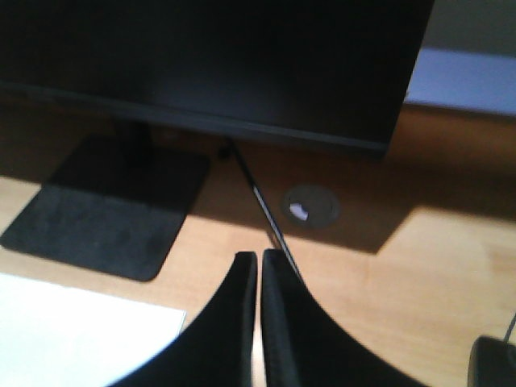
For my lab report, what is the width of the round grommet?
A: 7 centimetres
B: 4 centimetres
C: 2 centimetres
D: 12 centimetres
Answer: A: 7 centimetres
Which is closest to the camera between the round grommet and the paper?
A: the paper
B: the round grommet
Answer: A: the paper
